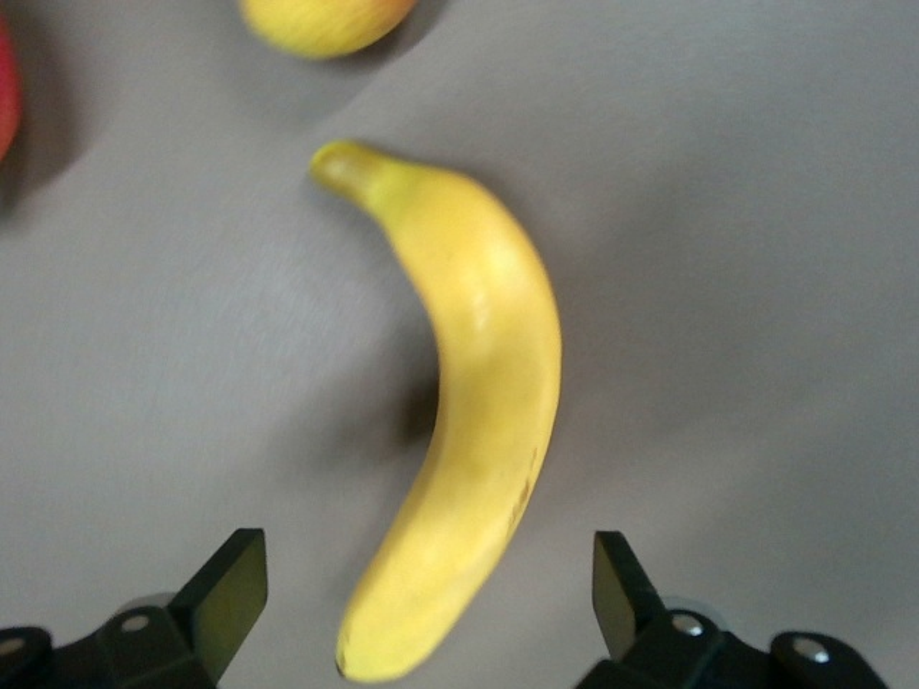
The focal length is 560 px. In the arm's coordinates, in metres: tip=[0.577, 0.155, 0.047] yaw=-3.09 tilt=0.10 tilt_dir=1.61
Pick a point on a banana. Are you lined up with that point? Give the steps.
Banana: at (470, 261)
Spot straight below the gripper: (432, 531)
Gap right in the picture ≈ 0.013 m
Gap up in the picture ≈ 0.086 m
Picture right, in the arm's axes = (cos(yaw), sin(yaw)) = (cos(-3.09), sin(-3.09)) = (-0.999, -0.052)
Picture up, in the arm's axes = (-sin(yaw), cos(yaw)) = (0.052, -0.999)
Move = gap right × picture right + gap up × picture up = 0.013 × (-0.999, -0.052) + 0.086 × (0.052, -0.999) = (-0.009, -0.087) m
New position = tip + move = (0.577, 0.155) + (-0.009, -0.087) = (0.568, 0.068) m
Length of the move = √((-0.009)² + (-0.087)²) = 0.087 m
Lined up (within 0.02 m)? 0.087 ≥ 0.02, so no
